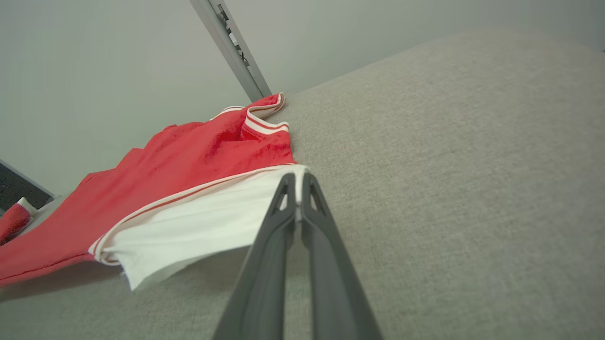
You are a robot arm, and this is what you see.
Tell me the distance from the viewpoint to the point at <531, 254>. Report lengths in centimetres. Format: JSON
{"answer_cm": 10.6}
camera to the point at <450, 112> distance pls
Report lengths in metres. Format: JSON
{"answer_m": 0.191}
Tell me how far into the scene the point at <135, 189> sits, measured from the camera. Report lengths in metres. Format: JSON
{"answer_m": 0.258}
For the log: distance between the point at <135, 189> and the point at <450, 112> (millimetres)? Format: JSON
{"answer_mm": 327}
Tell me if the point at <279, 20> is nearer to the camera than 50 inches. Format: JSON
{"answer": true}
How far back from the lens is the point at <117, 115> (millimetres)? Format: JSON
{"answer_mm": 671}
